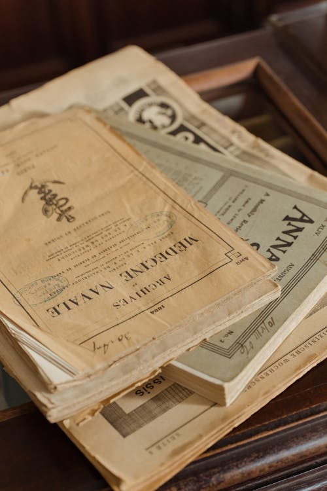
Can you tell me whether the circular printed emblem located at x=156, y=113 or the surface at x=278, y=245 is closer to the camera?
surface at x=278, y=245

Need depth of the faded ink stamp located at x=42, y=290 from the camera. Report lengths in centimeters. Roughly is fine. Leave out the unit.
60

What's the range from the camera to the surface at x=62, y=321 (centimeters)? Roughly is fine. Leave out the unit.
58

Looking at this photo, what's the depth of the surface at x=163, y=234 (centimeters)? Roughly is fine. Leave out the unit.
63

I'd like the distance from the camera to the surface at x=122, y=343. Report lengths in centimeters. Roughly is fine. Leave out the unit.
56

